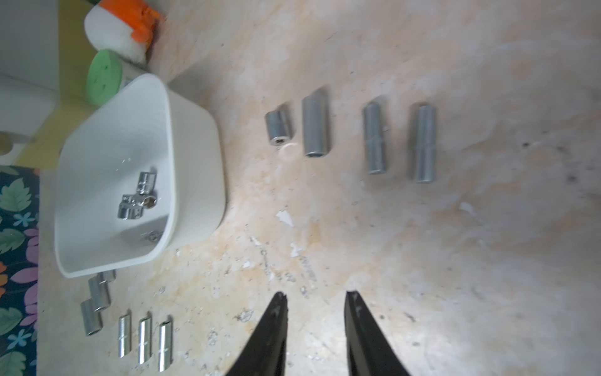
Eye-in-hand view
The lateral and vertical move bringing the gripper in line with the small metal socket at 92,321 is 0.335 meters to the left and 0.234 meters down.
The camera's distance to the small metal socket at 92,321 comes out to 0.325 meters.
